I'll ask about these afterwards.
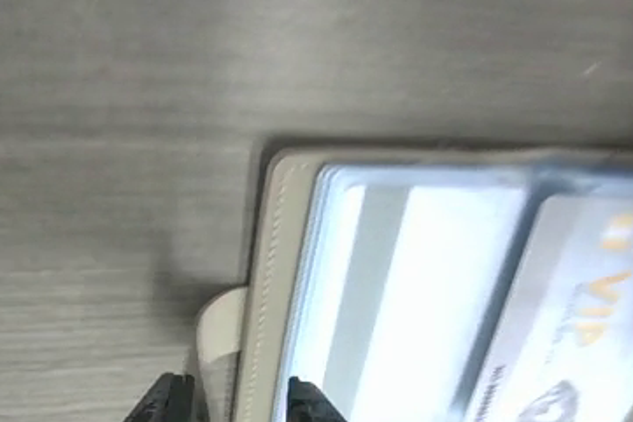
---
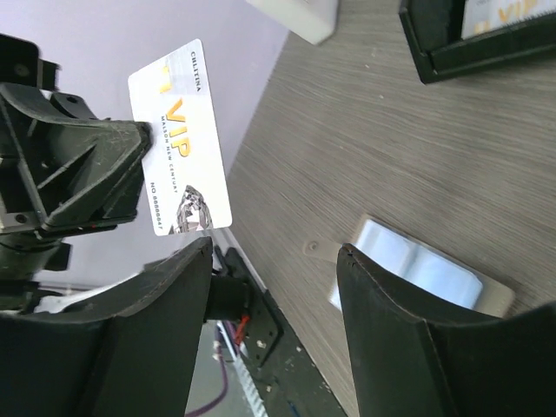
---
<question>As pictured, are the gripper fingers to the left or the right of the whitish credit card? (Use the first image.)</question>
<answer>Left.</answer>
